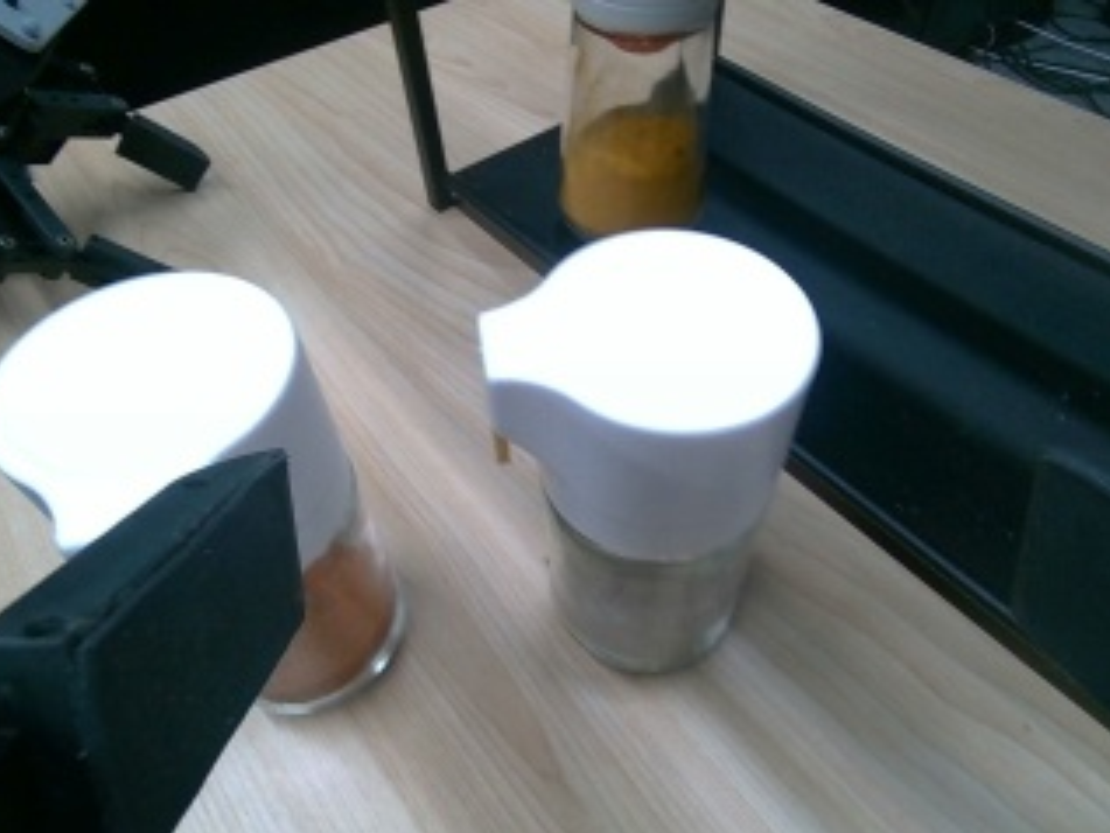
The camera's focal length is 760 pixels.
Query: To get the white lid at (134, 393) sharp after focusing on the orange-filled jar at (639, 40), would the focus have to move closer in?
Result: yes
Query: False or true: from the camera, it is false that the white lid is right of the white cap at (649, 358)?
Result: true
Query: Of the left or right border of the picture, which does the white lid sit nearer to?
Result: left
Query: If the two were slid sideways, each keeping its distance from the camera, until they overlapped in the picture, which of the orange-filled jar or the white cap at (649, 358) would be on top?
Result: the white cap
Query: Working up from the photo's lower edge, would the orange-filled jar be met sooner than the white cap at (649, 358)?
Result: no
